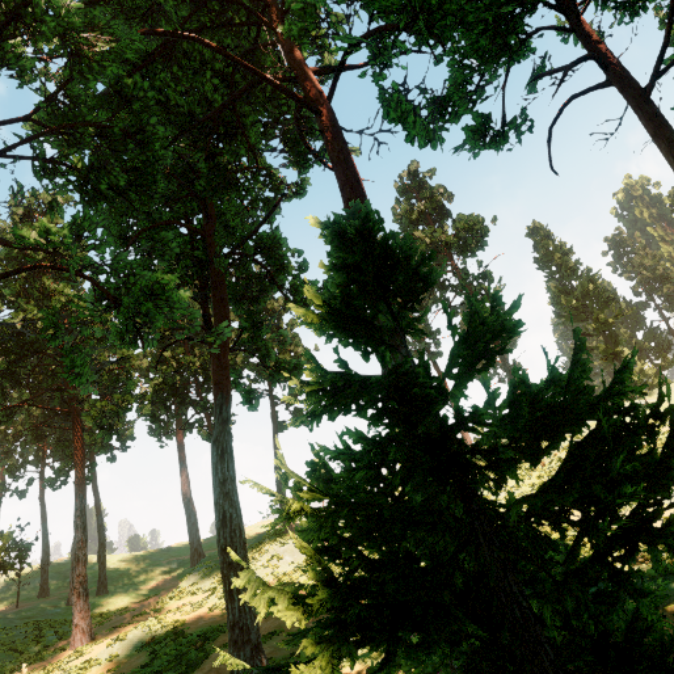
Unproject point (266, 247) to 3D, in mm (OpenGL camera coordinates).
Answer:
(-2909, 3850, -17810)

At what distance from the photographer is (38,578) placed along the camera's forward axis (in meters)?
45.0

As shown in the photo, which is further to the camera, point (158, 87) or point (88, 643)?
point (88, 643)

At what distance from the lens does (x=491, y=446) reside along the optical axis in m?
2.07

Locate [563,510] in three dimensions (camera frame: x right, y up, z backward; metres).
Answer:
(1.26, -0.96, -2.30)

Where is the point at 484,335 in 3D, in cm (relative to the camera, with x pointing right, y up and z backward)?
(108, 2, -299)

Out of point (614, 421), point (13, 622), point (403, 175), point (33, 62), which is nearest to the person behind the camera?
point (614, 421)

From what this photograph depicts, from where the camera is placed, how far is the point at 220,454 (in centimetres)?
1313

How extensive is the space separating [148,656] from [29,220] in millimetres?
30597

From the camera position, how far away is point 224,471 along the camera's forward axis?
12971 millimetres

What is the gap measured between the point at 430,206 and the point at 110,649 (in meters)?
39.7

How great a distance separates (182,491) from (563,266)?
1903 inches

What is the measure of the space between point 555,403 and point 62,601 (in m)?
45.5

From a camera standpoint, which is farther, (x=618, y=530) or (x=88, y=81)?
(x=88, y=81)

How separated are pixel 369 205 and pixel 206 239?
14.5 m

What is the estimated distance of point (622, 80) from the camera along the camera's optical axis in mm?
9450

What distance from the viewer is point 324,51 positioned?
15.2 metres

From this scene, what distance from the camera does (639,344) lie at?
59.1 meters

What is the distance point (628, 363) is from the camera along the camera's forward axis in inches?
79.3

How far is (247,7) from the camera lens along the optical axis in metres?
11.2

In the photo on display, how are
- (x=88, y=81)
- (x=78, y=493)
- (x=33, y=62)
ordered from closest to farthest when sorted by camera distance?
(x=88, y=81) → (x=33, y=62) → (x=78, y=493)

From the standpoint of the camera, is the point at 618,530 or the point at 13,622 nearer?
the point at 618,530

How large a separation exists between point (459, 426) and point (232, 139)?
1491 centimetres
